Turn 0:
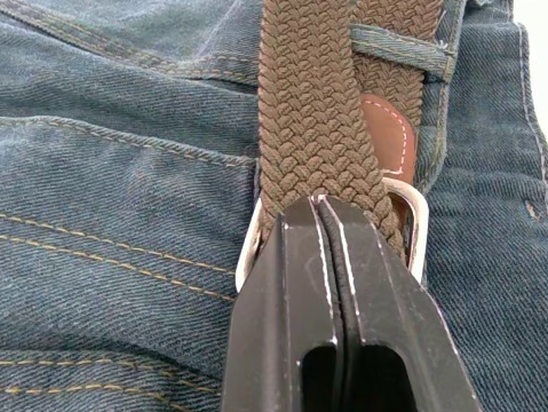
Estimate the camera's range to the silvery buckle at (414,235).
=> 9.5 cm.
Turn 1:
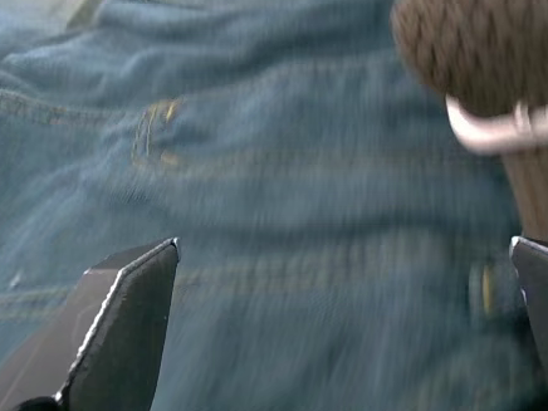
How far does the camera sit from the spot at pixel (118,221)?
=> 17.1 cm.
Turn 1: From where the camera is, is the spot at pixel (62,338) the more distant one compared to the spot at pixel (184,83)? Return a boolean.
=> False
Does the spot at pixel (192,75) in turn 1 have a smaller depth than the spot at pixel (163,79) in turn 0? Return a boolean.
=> False
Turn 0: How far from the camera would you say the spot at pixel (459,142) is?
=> 13.7 cm.
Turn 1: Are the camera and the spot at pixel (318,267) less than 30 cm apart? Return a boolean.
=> True
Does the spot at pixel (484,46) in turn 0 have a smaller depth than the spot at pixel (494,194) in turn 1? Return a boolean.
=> False
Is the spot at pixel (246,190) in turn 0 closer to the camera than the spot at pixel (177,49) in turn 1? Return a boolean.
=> True
